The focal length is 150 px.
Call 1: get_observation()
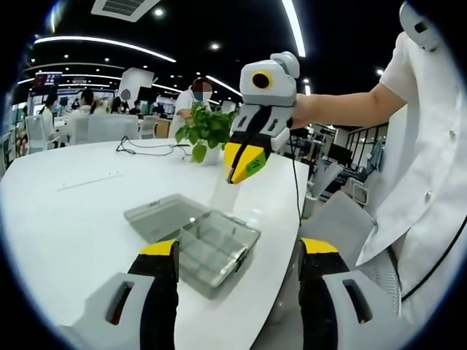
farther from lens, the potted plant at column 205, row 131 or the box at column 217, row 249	potted plant
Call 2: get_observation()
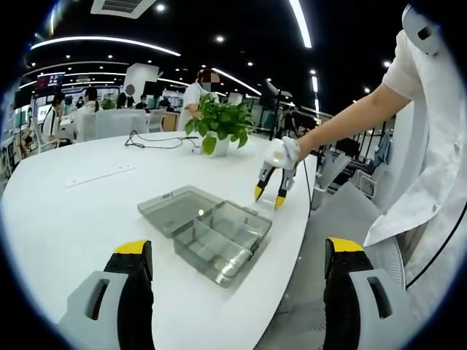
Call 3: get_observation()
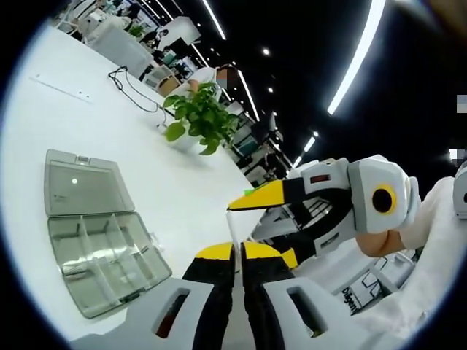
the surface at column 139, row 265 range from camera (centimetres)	17.5
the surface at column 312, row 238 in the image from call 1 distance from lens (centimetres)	30.1
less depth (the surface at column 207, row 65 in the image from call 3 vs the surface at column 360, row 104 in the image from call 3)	surface at column 360, row 104 in the image from call 3
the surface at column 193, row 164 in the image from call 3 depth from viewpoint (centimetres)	70.0
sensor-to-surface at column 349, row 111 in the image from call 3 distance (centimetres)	230.3
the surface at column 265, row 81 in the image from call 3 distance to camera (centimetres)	406.5
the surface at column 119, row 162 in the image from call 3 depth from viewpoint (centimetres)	28.2
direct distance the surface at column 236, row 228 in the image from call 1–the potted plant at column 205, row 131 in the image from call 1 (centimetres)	51.6
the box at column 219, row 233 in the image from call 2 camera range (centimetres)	27.1
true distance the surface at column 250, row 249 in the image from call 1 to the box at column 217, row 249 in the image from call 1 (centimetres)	7.3
